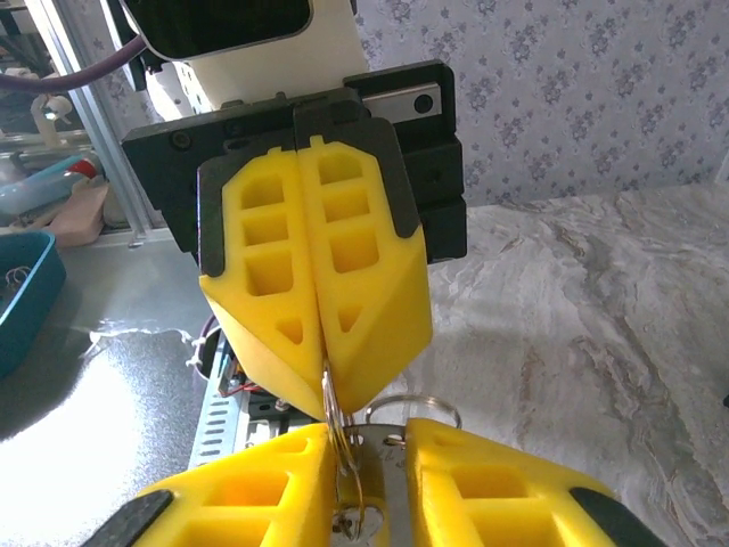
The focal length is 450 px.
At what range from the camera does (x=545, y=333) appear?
19.31 inches

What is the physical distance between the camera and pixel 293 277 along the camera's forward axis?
0.095 metres

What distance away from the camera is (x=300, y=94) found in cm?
14.3

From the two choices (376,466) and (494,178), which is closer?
(376,466)

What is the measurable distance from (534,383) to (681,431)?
0.126m

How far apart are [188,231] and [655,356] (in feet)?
1.583

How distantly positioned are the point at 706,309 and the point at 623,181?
35.2cm

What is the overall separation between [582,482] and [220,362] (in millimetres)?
473

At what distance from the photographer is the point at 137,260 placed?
2.171 feet

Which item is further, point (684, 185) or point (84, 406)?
point (684, 185)

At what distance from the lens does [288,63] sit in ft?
0.450

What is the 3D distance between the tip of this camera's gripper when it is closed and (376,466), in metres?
0.005

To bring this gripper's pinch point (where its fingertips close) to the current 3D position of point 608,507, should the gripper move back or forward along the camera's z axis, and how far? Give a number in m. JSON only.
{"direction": "back", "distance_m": 0.034}

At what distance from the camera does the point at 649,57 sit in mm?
655

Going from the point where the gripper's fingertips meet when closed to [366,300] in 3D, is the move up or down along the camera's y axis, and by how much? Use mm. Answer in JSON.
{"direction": "up", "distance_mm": 30}

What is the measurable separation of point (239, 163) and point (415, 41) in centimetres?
58.2

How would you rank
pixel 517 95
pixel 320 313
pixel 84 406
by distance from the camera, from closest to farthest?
pixel 320 313 < pixel 84 406 < pixel 517 95

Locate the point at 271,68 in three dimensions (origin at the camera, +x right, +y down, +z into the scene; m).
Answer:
(-0.029, -0.064, 0.138)

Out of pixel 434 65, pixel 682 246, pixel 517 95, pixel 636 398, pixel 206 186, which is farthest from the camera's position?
pixel 517 95

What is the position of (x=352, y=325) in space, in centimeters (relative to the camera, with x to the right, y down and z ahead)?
(-0.3, 1.0, 9.1)

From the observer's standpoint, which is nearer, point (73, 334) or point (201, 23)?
point (201, 23)

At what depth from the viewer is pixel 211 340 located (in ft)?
1.706

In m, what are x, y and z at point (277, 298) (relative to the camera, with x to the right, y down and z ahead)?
(-0.018, 0.005, 0.093)

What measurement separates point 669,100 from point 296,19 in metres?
0.794

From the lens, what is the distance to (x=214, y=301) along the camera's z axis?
0.094 m

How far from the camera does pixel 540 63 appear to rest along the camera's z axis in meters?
0.644

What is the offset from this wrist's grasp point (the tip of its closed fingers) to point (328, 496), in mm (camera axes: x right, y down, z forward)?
(-8, 5, -12)
